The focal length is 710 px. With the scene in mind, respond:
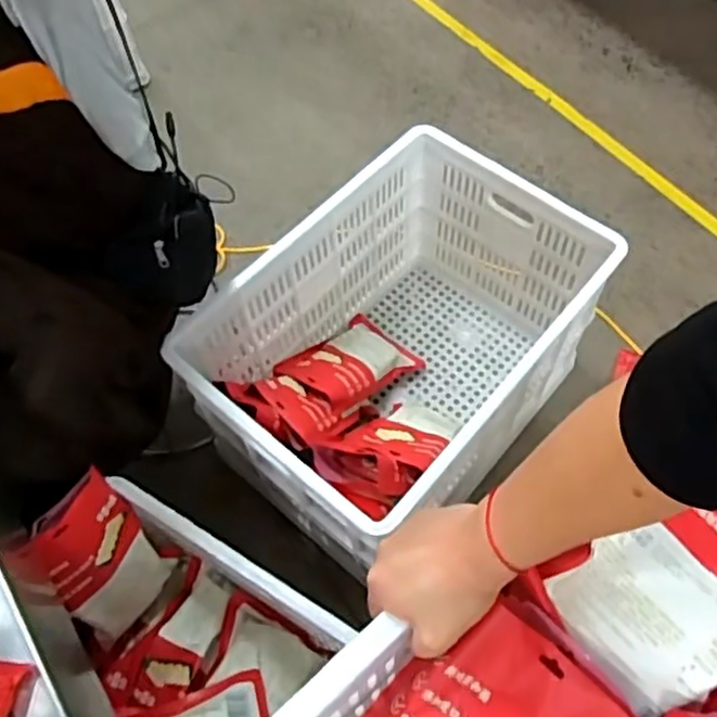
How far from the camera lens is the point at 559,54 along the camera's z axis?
1939 mm

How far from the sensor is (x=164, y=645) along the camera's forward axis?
3.363 feet

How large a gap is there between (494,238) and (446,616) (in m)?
1.033

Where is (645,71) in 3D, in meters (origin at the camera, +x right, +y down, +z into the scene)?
(0.799, -0.799, 1.917)

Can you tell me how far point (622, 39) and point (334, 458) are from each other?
61.36 inches

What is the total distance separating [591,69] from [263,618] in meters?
1.643

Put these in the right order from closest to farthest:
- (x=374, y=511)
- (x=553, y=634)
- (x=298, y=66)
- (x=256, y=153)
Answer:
(x=553, y=634), (x=374, y=511), (x=256, y=153), (x=298, y=66)

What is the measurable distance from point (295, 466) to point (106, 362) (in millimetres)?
298

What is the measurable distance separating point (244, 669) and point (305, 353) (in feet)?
1.964

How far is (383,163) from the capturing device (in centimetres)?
125.2

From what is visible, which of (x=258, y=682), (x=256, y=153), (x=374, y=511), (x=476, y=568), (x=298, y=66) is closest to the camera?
(x=476, y=568)

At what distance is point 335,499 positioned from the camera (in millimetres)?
976

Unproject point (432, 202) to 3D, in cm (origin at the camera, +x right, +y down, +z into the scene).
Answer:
(15.1, -31.9, 143.7)

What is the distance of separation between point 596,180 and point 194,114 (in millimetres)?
1018

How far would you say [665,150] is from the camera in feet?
5.828

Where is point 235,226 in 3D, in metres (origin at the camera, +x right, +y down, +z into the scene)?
(-0.286, -0.312, 1.682)

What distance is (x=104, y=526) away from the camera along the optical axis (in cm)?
96.3

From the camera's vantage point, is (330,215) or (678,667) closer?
(678,667)

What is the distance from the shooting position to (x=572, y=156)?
1.757 m

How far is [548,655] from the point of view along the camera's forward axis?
0.506 metres

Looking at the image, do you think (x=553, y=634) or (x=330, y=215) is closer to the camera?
(x=553, y=634)

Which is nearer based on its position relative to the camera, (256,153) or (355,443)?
(355,443)

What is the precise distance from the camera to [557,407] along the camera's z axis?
1.467 meters
